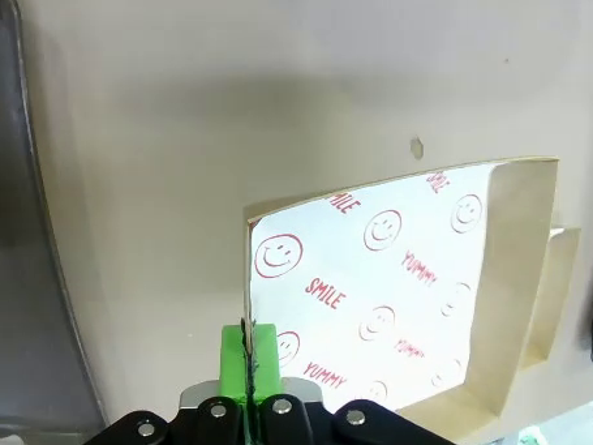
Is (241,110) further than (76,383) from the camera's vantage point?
No

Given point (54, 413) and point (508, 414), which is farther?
point (508, 414)

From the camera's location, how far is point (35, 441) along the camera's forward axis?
1.175ft

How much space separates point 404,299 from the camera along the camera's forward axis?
0.570ft

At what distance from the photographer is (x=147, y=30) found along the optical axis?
0.264 metres

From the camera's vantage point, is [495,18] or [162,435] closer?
[162,435]

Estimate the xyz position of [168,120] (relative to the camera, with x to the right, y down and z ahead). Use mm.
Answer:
(-81, -65, 288)

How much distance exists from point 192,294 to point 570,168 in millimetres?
331

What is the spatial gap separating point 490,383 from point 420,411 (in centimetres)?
3.6

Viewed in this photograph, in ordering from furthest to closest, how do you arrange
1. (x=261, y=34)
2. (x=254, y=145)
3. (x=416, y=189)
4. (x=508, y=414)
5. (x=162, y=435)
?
(x=508, y=414) > (x=254, y=145) > (x=261, y=34) > (x=416, y=189) > (x=162, y=435)

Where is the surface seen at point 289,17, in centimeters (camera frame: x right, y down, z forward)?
(-0.3, -12.8, 27.8)

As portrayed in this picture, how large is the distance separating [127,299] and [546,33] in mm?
381

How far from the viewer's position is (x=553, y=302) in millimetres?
397

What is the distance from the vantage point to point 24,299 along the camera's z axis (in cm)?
31.0

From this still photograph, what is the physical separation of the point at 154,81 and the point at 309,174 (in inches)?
4.72

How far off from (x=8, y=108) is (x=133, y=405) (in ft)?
0.851

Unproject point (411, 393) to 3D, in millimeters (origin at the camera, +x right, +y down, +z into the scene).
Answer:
(52, 76, 198)

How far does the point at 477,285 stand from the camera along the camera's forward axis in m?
0.190

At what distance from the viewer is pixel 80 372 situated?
343 millimetres

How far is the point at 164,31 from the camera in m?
0.266

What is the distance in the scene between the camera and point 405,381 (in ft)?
0.630

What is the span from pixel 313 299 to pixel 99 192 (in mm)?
200

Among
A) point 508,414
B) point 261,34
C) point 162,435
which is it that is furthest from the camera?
point 508,414
